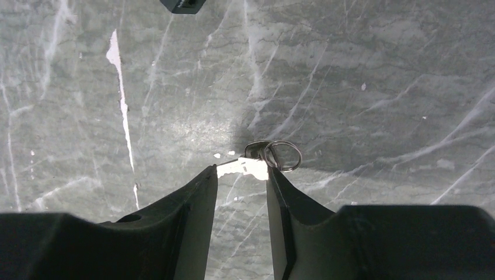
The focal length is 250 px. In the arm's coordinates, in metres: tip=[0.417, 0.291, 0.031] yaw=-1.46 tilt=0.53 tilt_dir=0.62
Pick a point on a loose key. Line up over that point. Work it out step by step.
Loose key: at (248, 168)
Where the gripper would land: (250, 157)
Offset right in the image ≈ -0.001 m
Offset up in the image ≈ -0.008 m
Image right, in the arm's axes = (cos(yaw), sin(yaw)) = (cos(-1.46), sin(-1.46)) = (0.111, -0.994)
Image up, in the arm's axes = (-sin(yaw), cos(yaw)) = (0.994, 0.111)
Move = offset right · image right + offset up · image up = -0.001 · (0.111, -0.994) + (-0.008) · (0.994, 0.111) = (-0.008, 0.000) m
Target = tip + move = (0.417, 0.291) + (-0.008, 0.000) = (0.409, 0.291) m
Length of the move = √((-0.008)² + 0.000²) = 0.008 m
Lined up already (within 0.02 m)? 0.008 < 0.02, so yes
